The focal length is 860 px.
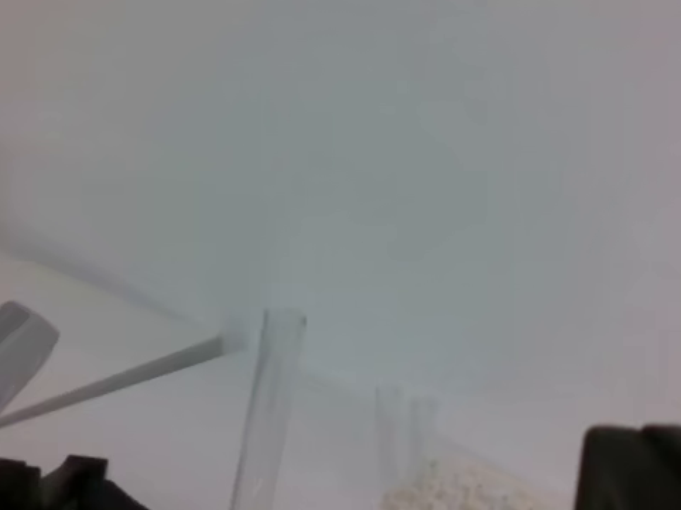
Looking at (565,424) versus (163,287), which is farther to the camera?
(163,287)

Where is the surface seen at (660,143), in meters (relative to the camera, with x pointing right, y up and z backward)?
(0.230, 0.081, -0.641)

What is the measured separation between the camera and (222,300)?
41.13 inches

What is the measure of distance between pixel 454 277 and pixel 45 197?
2.392 ft

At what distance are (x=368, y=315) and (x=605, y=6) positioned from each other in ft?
1.233

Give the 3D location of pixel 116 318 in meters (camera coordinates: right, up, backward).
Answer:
(-0.290, -0.082, -1.099)

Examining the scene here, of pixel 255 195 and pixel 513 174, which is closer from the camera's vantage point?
pixel 513 174

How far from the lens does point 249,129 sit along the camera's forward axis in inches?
36.69

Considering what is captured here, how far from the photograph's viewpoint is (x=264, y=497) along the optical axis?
71.7cm

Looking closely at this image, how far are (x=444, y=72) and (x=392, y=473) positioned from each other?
351mm

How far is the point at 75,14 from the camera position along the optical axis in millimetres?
1085

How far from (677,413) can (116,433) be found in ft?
1.600

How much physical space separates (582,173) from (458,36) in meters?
0.156

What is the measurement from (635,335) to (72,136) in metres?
0.802

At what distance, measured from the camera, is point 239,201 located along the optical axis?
975 mm

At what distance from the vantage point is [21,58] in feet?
3.945

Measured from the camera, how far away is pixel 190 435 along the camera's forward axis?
80.6 cm

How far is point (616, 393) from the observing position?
0.705 metres

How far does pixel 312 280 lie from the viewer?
0.927 meters

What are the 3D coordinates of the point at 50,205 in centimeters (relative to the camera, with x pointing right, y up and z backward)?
(-43.3, 7.4, -126.4)

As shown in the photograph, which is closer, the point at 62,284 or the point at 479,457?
the point at 479,457
